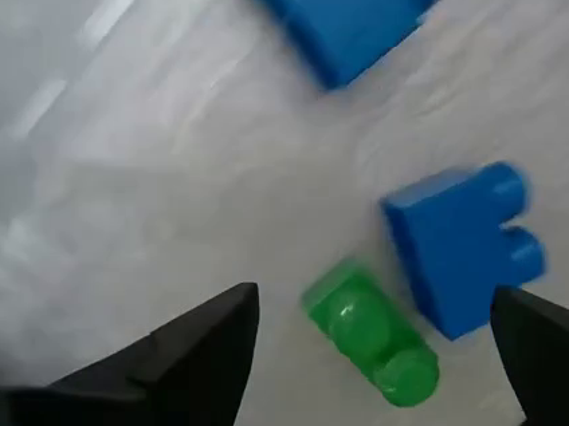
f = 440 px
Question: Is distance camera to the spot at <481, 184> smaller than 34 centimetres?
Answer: yep

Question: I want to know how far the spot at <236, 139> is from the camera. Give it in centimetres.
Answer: 18.9 centimetres

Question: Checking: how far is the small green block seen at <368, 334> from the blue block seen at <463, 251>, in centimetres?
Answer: 5.3 centimetres

